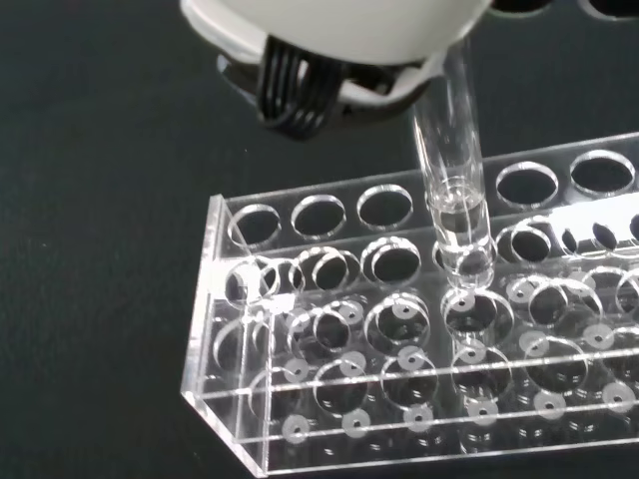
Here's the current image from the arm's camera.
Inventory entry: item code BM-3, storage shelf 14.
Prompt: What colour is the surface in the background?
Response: The surface is black or very dark.

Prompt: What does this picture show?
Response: A gripper holds a glass test tube containing some clear liquid at a transparent rack with rows of round holes, on a dark surface.

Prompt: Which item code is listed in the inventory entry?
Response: The item code listed is BM-3.

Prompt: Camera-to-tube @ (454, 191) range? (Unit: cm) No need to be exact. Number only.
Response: 18

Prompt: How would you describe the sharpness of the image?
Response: Slightly soft and grainy

